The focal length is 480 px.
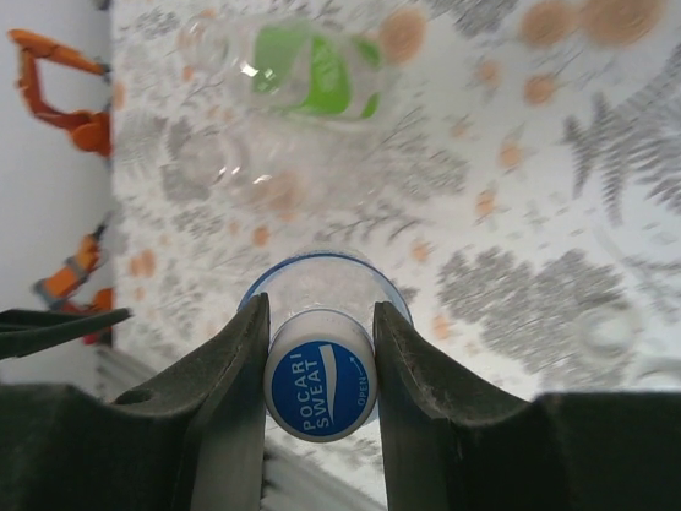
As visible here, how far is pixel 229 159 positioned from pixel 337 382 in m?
0.188

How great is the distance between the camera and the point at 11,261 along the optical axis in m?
0.659

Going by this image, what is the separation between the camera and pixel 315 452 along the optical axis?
456mm

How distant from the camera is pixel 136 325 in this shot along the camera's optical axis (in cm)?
67.3

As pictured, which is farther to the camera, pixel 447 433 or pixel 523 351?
pixel 523 351

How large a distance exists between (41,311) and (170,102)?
0.372 meters

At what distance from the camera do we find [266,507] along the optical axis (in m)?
0.513

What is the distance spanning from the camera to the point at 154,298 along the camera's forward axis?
0.632m

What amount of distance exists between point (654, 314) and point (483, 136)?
0.486ft

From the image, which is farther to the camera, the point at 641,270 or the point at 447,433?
the point at 641,270

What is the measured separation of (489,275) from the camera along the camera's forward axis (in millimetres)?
330

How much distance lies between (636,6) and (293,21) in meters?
0.275

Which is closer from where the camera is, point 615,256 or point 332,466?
point 615,256

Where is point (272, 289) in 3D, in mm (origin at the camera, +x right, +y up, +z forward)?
(-23, -11, 162)

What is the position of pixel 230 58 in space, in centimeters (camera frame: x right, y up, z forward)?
(-6.3, 11.3, 27.1)

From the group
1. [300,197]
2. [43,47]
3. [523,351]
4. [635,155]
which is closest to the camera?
[635,155]

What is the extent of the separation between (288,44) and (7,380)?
0.666 metres

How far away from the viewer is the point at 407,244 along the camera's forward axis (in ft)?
1.218

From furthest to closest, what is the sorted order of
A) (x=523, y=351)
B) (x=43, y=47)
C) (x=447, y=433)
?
(x=43, y=47) > (x=523, y=351) > (x=447, y=433)

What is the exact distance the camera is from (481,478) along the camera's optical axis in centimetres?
5.6

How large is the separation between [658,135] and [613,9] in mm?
76

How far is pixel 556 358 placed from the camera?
306 mm

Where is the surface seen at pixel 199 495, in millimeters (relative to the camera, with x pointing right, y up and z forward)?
(-19, -32, 65)
